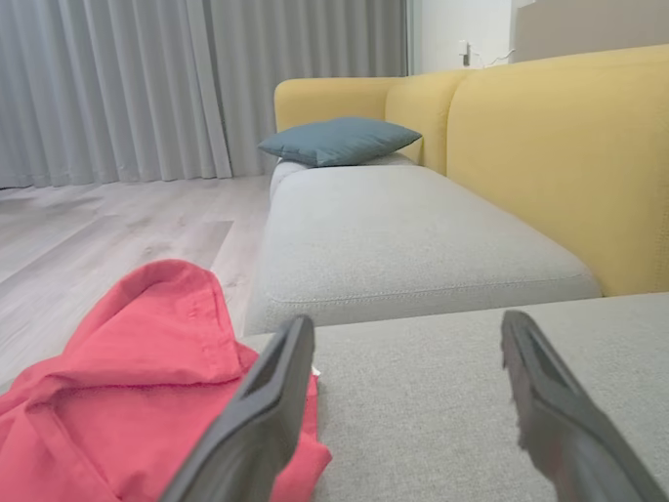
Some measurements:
The estimated depth of the blue pillow at (337, 140) from the camera is 181 centimetres.
The estimated depth of the point at (380, 7) from the camera is 359 centimetres.
The estimated depth of the point at (82, 41) from the camera is 356 centimetres.
The estimated depth of the point at (110, 271) from the camera is 189 centimetres.
The estimated depth of the point at (214, 182) from the camera is 363 centimetres.
The estimated depth of the point at (58, 27) from the camera is 354 centimetres.
